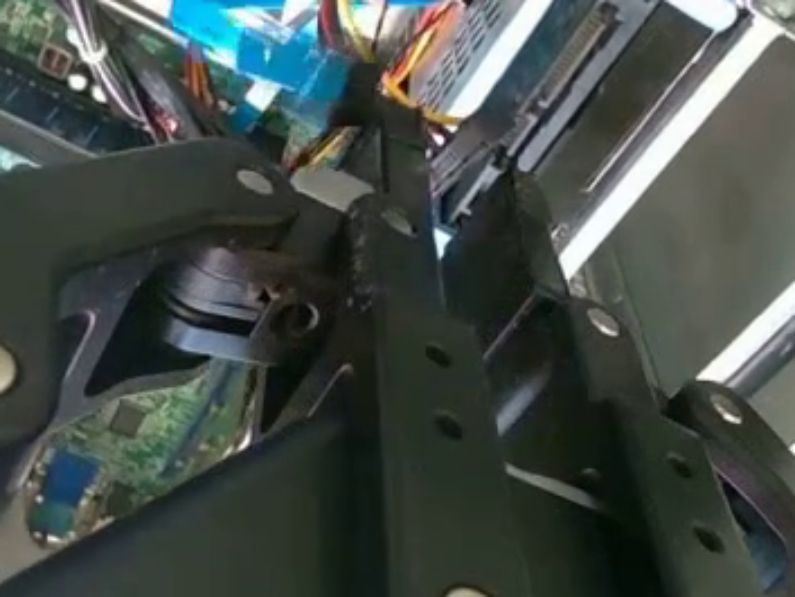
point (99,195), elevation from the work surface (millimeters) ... 241
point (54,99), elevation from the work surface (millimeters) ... 22
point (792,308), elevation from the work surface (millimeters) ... 167
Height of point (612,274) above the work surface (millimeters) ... 66
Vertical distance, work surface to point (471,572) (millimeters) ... 278
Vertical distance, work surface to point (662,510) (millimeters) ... 264
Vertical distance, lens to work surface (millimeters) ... 322
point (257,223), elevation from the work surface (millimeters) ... 230
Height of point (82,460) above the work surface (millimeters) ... 0
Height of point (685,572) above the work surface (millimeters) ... 272
